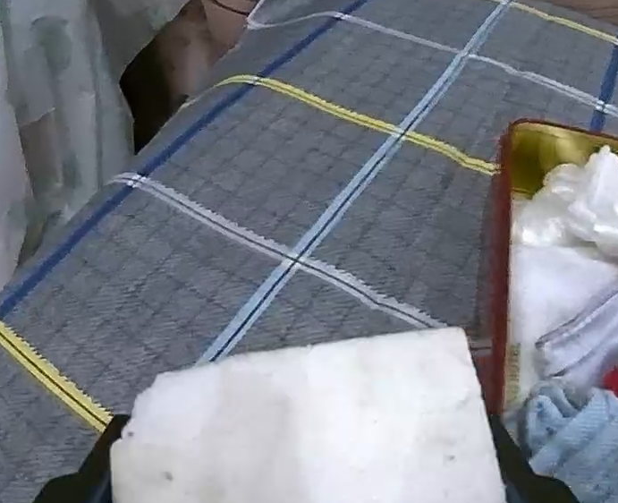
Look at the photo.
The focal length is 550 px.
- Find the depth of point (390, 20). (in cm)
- Close to 40.1 cm.
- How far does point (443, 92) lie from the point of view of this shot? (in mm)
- Somewhere near 337 mm.
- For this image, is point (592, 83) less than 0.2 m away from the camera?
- no
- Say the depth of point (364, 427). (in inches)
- I'd say 3.7 in.
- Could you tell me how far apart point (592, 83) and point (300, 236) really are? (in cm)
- ~25.0 cm
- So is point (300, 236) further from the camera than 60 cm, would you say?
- no
